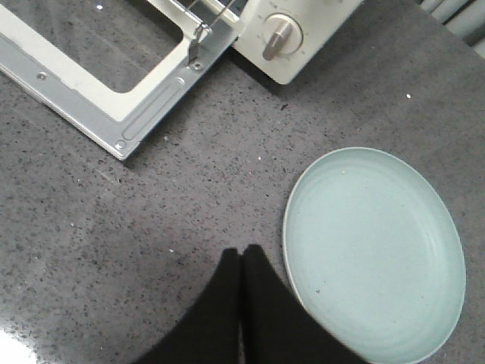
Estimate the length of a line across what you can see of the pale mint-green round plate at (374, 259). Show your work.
True size ≈ 19.8 cm
Edges: (299, 179), (452, 331)
Size in the image = sqrt((452 - 299)^2 + (331 - 179)^2) = 216 px
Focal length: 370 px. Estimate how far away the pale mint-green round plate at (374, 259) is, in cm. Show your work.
Distance = focal length * true size / size in the image = 370 * 19.8 / 216 = 33.9 cm
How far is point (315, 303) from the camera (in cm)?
32.4
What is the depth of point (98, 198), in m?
0.29
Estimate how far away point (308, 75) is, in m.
0.42
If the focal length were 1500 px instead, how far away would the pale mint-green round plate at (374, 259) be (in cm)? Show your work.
Distance = focal length * true size / size in the image = 1500 * 19.8 / 216 = 137.5 cm
